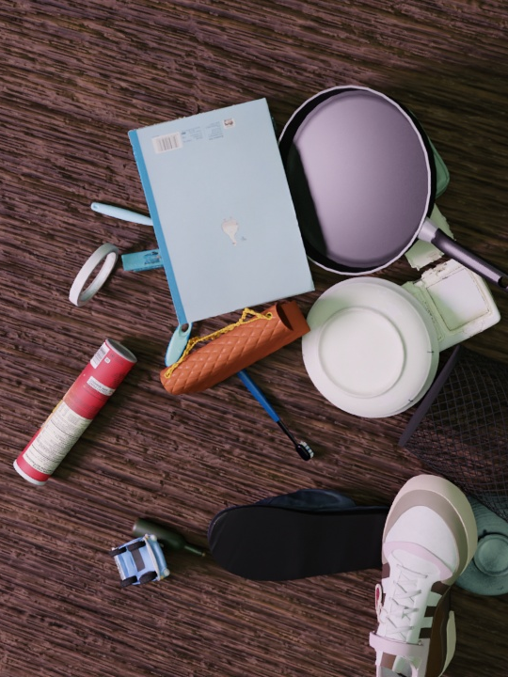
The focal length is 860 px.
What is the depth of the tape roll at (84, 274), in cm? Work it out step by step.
Edge pixels: (115, 246), (71, 302)
Real span across the line of sight ~ 9.4 cm
Span in the image = sqrt((115 - 71)**2 + (302 - 246)**2) = 71 px
Distance = focal length * real span / span in the image = 860 * 9.4 / 71 = 113.9 cm
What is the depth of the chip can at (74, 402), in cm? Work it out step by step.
Edge pixels: (123, 346), (25, 479)
Real span across the line of sight ~ 22.3 cm
Span in the image = sqrt((123 - 25)**2 + (479 - 346)**2) = 165 px
Distance = focal length * real span / span in the image = 860 * 22.3 / 165 = 116.2 cm
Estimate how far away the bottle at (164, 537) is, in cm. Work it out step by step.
Edge pixels: (132, 528), (206, 554)
Real span across the line of sight ~ 10.7 cm
Span in the image = sqrt((206 - 132)**2 + (554 - 528)**2) = 78 px
Distance = focal length * real span / span in the image = 860 * 10.7 / 78 = 118.0 cm
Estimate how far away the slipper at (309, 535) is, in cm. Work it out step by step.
Edge pixels: (207, 542), (386, 518)
Real span across the line of sight ~ 23.4 cm
Span in the image = sqrt((386 - 207)**2 + (542 - 518)**2) = 181 px
Distance = focal length * real span / span in the image = 860 * 23.4 / 181 = 111.2 cm
